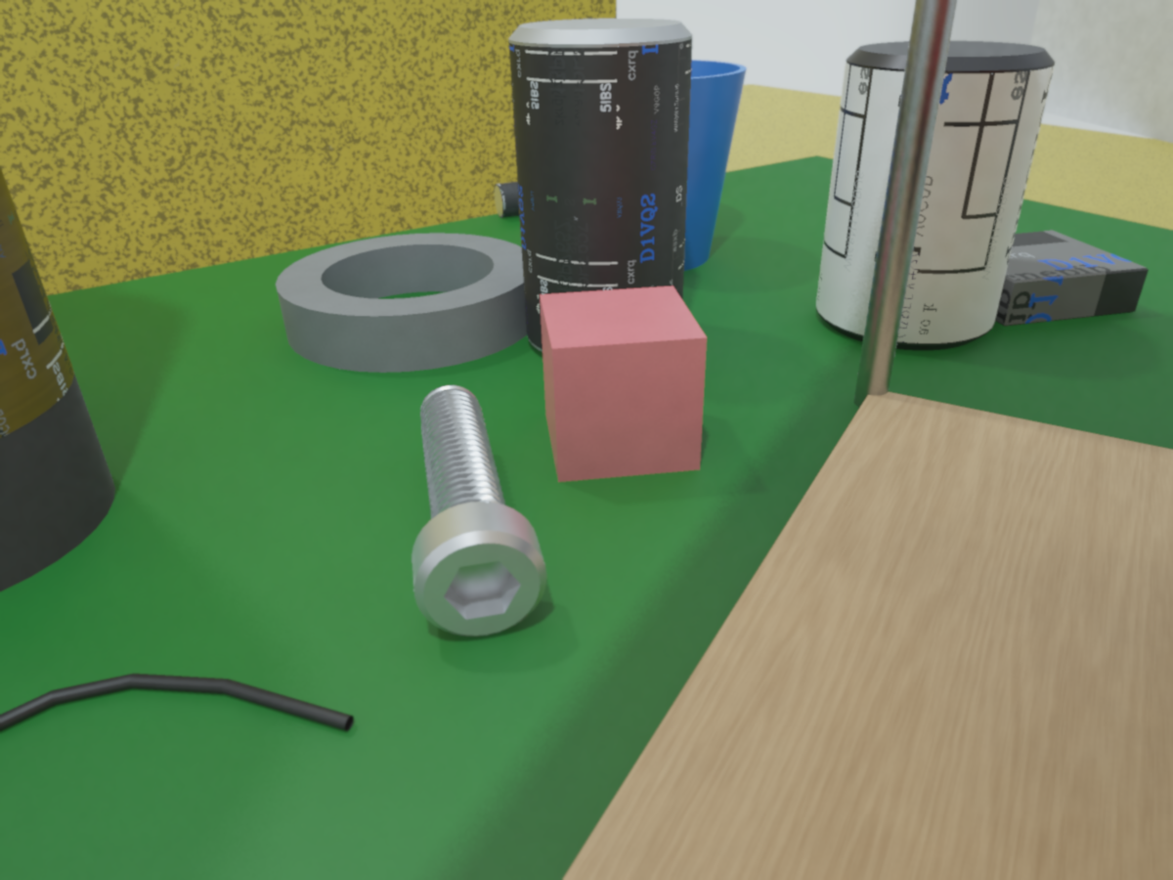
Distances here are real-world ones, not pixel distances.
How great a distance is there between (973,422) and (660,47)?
163 millimetres

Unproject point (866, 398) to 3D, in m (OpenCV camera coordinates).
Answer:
(0.099, -0.015, 0.294)

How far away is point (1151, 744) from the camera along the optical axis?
0.164m

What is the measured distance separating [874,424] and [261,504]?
19.8 centimetres

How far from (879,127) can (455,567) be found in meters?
0.233

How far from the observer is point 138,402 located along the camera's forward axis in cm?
31.7

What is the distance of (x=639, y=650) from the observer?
0.197 m

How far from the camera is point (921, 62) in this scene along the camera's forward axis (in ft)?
0.797

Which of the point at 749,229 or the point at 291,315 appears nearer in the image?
the point at 291,315

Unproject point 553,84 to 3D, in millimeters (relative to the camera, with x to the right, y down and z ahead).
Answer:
(-11, -120, 283)

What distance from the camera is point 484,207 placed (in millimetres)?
870

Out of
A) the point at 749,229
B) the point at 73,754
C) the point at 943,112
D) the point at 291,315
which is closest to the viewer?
the point at 73,754

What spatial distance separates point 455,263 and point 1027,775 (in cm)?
32.6

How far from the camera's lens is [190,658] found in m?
0.198

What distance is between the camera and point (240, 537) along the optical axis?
240 mm

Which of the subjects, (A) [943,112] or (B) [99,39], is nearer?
(A) [943,112]

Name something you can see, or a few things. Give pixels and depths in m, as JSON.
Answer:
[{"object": "can", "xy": [955, 195], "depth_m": 0.307}]

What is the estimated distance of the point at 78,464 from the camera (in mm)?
238
